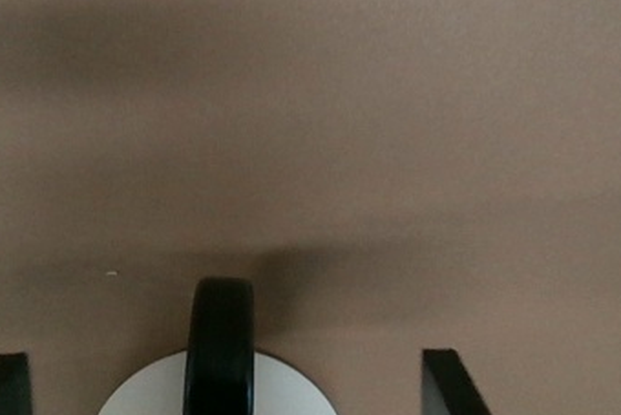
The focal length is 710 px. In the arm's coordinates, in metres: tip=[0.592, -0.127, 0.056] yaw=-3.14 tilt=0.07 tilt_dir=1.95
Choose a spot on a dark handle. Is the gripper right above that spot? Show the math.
Dark handle: pixel (220, 383)
Spot straight below the gripper: (227, 357)
Gap right in the picture ≈ -0.001 m
Gap up in the picture ≈ -0.004 m
Picture right, in the arm's axes = (cos(yaw), sin(yaw)) = (cos(-3.14), sin(-3.14)) = (-1.000, -0.002)
Picture up, in the arm's axes = (-sin(yaw), cos(yaw)) = (0.002, -1.000)
Move = gap right × picture right + gap up × picture up = -0.001 × (-1.000, -0.002) + (-0.004) × (0.002, -1.000) = (0.001, 0.004) m
Target = tip + move = (0.592, -0.127) + (0.001, 0.004) = (0.593, -0.123) m
Length of the move = √(0.001² + 0.004²) = 0.004 m
Lined up (within 0.02 m)? 0.004 < 0.02, so yes
